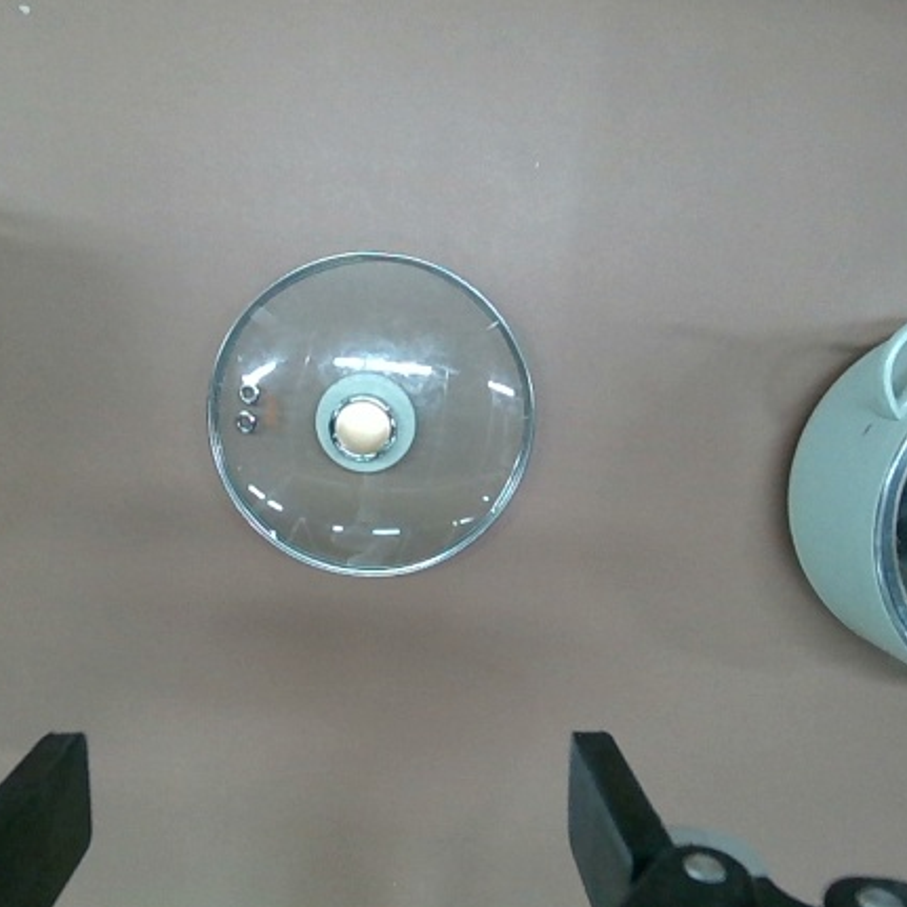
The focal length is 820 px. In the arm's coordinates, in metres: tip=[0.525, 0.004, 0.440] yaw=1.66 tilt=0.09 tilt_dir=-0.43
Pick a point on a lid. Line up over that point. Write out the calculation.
Lid: pixel (371, 438)
Spot straight below the gripper: (395, 434)
Gap right in the image ≈ -0.016 m
Gap up in the image ≈ -0.001 m
Image right, in the arm's axes = (cos(yaw), sin(yaw)) = (cos(1.66), sin(1.66)) = (-0.089, 0.996)
Image up, in the arm's axes = (-sin(yaw), cos(yaw)) = (-0.996, -0.089)
Move = gap right × image right + gap up × image up = -0.016 × (-0.089, 0.996) + (-0.001) × (-0.996, -0.089) = (0.002, -0.016) m
Target = tip + move = (0.525, 0.004) + (0.002, -0.016) = (0.527, -0.012) m
Length of the move = √(0.002² + (-0.016)²) = 0.016 m
Lined up already (within 0.02 m)? 0.016 < 0.02, so yes
